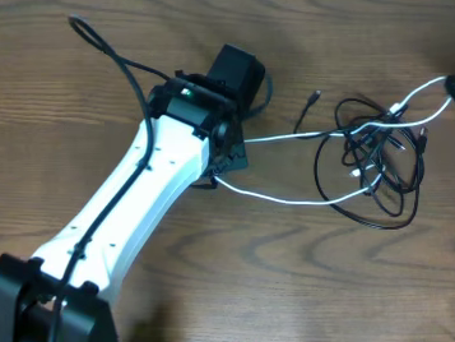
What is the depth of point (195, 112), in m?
0.539
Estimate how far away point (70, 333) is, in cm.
41.2
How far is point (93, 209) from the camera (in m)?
0.468
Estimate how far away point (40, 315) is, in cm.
47.4
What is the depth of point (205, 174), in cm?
72.1
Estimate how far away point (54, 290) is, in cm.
44.6
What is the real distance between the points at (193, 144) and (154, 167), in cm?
4.2
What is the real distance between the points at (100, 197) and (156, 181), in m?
0.047
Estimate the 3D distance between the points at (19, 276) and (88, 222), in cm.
6.4
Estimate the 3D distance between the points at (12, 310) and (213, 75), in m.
0.306
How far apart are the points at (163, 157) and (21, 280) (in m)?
0.151
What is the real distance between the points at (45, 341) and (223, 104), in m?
0.254
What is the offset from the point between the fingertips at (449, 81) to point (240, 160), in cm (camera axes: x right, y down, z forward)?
-25.9, 9.8, 1.1
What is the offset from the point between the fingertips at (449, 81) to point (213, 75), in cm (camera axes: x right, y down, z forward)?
-28.2, 0.8, -10.2
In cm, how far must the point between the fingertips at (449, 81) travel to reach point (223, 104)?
31.9
